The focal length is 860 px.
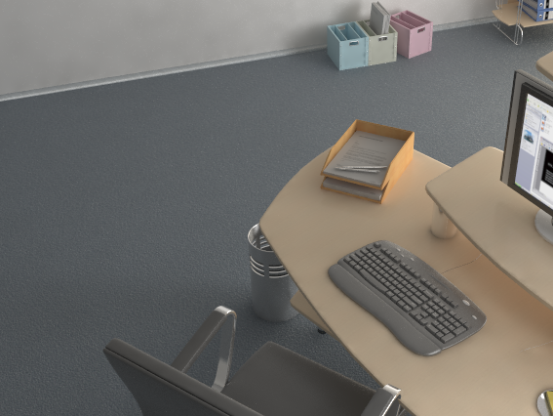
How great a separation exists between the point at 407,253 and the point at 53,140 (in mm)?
2716

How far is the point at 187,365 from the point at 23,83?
3.33 m

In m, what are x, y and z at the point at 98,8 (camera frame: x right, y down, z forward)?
(-1.06, -1.18, 5.05)

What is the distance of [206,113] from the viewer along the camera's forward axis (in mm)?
4962

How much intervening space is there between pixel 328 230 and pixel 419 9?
3187 mm

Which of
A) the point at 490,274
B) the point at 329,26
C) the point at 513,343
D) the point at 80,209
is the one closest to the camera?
the point at 513,343

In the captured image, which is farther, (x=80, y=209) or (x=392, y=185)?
(x=80, y=209)

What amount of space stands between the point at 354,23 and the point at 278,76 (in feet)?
2.00

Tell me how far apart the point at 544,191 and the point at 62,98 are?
11.3 ft

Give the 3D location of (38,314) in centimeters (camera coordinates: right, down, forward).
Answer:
(-101, 45, 364)

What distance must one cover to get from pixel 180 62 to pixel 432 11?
1.68 meters

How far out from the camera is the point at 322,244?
2787 mm

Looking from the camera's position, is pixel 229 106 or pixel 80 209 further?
pixel 229 106

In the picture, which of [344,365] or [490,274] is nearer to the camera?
[490,274]

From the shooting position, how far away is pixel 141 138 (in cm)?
477

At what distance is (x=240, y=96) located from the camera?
5117 mm

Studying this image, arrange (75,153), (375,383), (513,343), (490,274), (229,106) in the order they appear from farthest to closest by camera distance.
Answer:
1. (229,106)
2. (75,153)
3. (375,383)
4. (490,274)
5. (513,343)

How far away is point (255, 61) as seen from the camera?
18.0 feet

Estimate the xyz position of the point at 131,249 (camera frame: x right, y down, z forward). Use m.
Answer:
(-0.67, 0.19, 3.97)

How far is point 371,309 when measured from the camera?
252 cm

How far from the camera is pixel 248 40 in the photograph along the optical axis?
5.43 m

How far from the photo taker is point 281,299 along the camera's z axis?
3489mm

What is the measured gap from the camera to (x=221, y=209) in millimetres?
4203
